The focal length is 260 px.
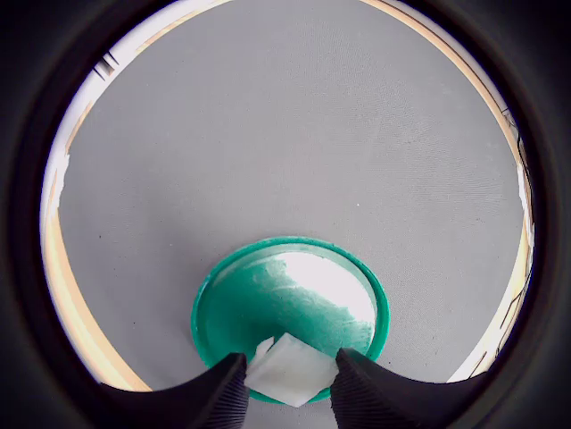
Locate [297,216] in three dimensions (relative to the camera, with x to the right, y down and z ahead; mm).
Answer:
(4, -2, 102)

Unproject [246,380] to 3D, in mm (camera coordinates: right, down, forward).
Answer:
(-15, 56, 69)

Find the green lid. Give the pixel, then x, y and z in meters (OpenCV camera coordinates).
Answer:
(294, 314), at (0.003, 0.037, 0.095)

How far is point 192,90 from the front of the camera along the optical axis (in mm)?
106

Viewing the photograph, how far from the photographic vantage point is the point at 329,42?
0.110 meters

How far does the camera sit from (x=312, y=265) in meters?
0.096

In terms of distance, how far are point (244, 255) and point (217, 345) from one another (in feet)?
0.145

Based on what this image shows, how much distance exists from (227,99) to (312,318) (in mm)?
106

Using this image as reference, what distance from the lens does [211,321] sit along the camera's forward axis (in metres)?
0.094

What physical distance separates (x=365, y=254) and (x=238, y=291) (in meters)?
0.054

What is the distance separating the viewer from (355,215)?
0.102m

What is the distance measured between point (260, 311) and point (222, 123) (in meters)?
0.083

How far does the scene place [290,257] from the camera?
96 millimetres

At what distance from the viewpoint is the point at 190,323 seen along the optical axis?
0.320ft

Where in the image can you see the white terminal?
(287, 370)

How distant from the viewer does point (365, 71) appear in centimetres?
10.8
